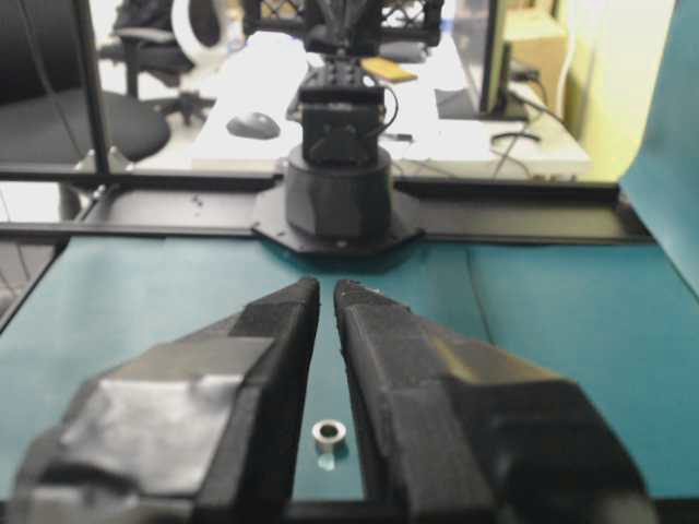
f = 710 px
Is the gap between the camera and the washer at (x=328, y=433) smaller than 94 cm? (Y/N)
Y

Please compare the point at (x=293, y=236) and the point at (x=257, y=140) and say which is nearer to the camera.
the point at (x=293, y=236)

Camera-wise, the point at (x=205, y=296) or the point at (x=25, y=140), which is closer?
the point at (x=205, y=296)

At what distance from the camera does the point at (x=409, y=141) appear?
112.3 cm

